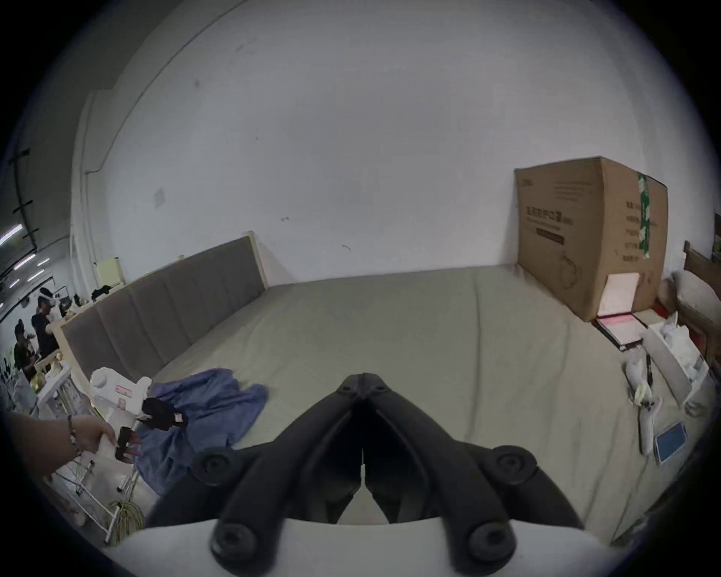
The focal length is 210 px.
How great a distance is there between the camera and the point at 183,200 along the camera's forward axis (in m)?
1.25

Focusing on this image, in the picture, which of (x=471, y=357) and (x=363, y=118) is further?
(x=363, y=118)

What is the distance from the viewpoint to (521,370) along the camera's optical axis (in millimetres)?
361

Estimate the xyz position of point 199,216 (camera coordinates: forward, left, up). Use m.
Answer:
(1.269, 1.233, 0.556)

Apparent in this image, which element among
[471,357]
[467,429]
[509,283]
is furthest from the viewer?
[509,283]

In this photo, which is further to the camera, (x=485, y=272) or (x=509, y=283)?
(x=485, y=272)

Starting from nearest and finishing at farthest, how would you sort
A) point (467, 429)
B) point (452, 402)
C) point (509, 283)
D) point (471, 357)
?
point (467, 429), point (452, 402), point (471, 357), point (509, 283)

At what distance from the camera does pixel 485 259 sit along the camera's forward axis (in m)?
0.99

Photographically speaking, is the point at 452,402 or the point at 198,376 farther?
the point at 198,376

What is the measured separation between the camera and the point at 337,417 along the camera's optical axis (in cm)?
7.3

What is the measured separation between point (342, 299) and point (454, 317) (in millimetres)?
471

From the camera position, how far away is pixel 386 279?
1038mm

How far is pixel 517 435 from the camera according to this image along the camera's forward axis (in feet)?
0.78

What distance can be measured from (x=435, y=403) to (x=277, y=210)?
3.951 ft

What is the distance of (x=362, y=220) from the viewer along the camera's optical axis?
1058 millimetres

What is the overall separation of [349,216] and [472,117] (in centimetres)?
83.1

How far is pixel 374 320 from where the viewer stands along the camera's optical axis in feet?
2.27

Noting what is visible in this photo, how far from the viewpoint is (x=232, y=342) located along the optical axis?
70.5 centimetres

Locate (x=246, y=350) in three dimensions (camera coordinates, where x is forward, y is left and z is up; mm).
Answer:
(639, 387, -208)

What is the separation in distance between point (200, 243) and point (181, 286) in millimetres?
886

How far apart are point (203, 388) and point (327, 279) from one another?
0.87 meters

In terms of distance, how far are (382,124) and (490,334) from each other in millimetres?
1013

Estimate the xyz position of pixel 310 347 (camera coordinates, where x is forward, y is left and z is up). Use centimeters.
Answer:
(61.1, 14.9, -17.4)
